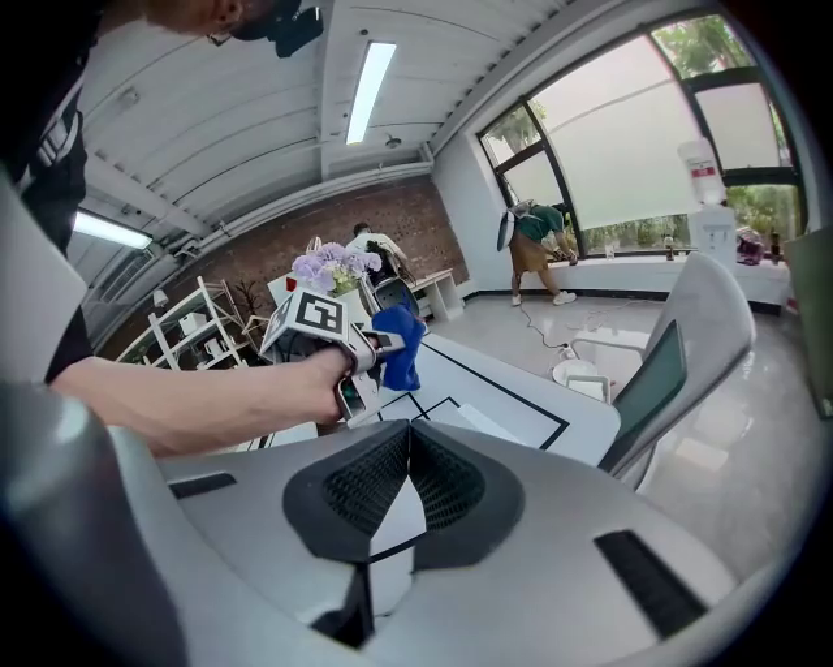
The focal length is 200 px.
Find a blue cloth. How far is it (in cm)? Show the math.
Pixel: (395, 321)
Endpoints: (399, 305), (399, 390)
Size in the image = 390 - 305 = 85 px
True size ≈ 14.9 cm
Distance = focal length × true size / size in the image = 200 × 14.9 / 85 = 35.1 cm
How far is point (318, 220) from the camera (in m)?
2.635
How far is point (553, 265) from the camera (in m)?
2.187
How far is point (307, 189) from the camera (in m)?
2.148
